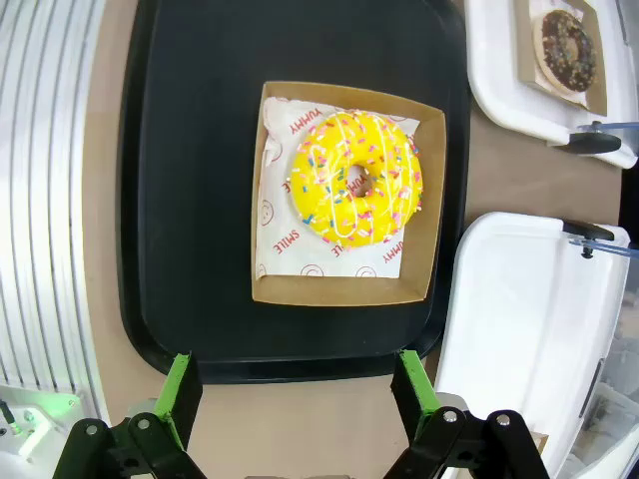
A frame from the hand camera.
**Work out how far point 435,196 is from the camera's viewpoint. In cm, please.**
Looks like 25.6 cm.

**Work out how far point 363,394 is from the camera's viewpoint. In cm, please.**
Looks like 30.3 cm.

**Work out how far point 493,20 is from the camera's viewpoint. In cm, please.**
Looks like 26.4 cm.

